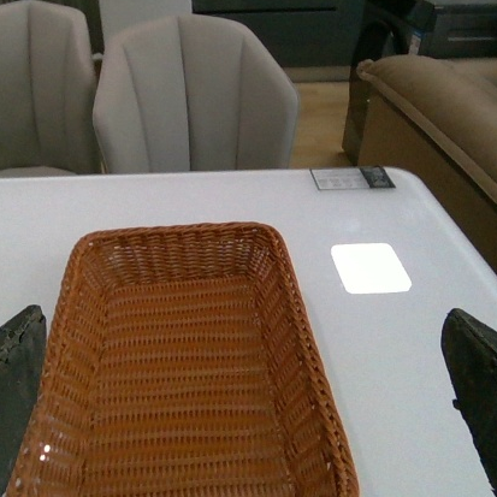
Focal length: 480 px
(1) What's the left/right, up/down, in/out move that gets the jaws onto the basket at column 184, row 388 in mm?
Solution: Left 28 millimetres / down 306 millimetres / forward 238 millimetres.
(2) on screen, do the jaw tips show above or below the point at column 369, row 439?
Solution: Above.
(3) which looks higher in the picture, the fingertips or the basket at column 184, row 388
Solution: The fingertips.
